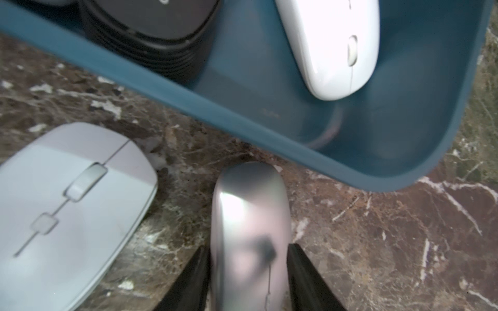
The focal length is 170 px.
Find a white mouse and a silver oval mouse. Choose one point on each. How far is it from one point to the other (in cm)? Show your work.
White mouse: pixel (332, 29), depth ≈ 10.4 cm
Silver oval mouse: pixel (251, 234), depth ≈ 9.4 cm
Gap in the image plane ≈ 12.0 cm
Depth gap = 10.4 - 9.4 = 1.0 cm
Straight-line distance = √(gap in the image plane² + depth gap²) = √(12.0² + 1.0²) = 12.0 cm
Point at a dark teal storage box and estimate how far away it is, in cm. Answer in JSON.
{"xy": [249, 95], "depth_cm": 12.0}
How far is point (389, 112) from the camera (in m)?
0.107
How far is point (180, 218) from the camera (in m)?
0.112
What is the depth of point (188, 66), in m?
0.092
